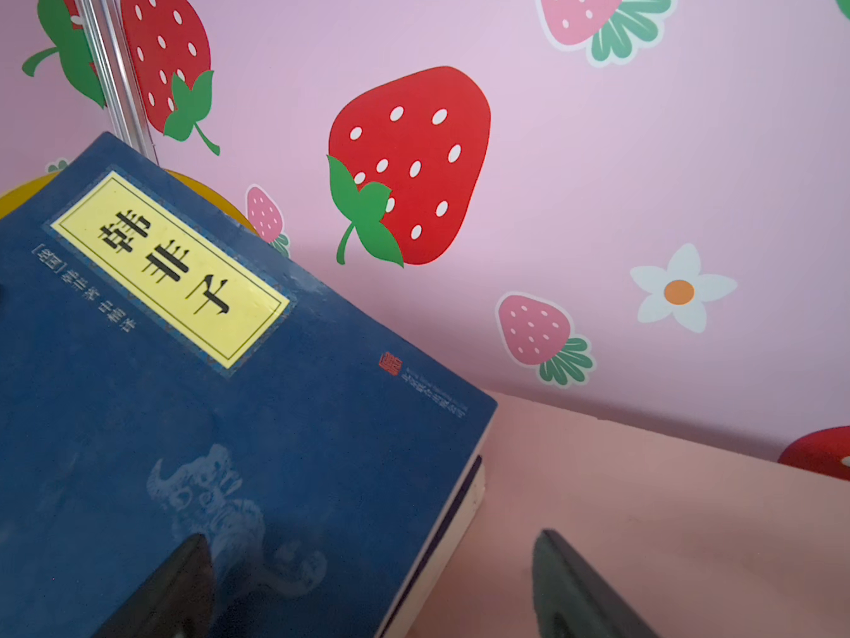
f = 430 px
The camera sees the navy book at a depth of 132 mm.
The z-distance from the camera to the yellow label is 149 mm.
The yellow label is roughly 30 mm across.
